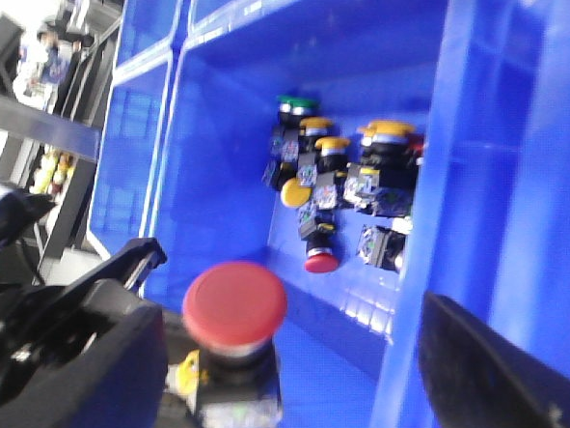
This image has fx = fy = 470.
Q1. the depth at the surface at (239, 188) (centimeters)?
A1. 62.6 cm.

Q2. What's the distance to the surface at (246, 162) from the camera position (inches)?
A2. 24.7 in.

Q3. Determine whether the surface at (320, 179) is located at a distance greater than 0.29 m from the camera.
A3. Yes.

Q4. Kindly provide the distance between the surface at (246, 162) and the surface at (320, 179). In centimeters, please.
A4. 13.7 cm.

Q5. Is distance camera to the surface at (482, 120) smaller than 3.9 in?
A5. No.

